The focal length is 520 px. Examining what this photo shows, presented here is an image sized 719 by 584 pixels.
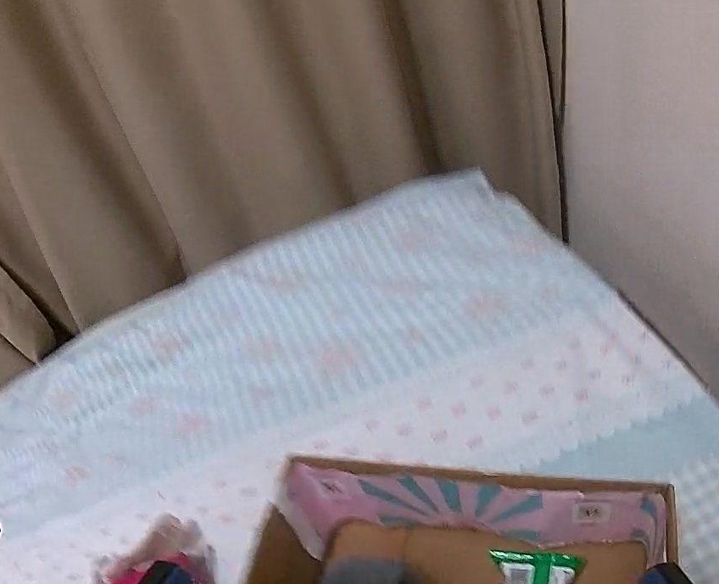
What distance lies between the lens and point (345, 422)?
548mm

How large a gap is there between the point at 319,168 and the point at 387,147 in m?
0.12

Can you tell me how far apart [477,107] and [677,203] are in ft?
1.30

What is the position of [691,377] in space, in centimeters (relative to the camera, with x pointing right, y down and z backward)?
(35.1, 7.5, -47.0)

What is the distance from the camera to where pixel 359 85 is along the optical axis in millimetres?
815

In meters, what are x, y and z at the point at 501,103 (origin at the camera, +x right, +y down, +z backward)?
(0.237, -0.342, -0.861)

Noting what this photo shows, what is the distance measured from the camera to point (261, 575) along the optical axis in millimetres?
360

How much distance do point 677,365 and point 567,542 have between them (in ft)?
0.81

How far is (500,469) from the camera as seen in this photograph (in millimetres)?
456

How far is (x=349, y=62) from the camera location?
2.583ft

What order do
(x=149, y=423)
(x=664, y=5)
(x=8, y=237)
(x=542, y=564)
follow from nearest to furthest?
(x=542, y=564) < (x=664, y=5) < (x=149, y=423) < (x=8, y=237)

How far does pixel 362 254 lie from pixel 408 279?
86 mm

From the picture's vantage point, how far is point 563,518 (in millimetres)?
351

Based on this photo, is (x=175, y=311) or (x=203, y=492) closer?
(x=203, y=492)

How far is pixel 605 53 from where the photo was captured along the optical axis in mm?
616

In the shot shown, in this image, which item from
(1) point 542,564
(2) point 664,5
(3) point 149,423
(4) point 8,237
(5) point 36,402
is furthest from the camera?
(4) point 8,237

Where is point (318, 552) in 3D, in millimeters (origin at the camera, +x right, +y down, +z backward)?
(-40, 225, -417)

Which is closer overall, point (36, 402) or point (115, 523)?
point (115, 523)

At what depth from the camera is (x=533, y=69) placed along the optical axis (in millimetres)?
756

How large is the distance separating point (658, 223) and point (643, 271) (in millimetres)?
98

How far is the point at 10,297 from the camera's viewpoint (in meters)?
0.85

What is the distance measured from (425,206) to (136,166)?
497mm

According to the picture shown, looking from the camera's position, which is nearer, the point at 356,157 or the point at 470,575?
the point at 470,575
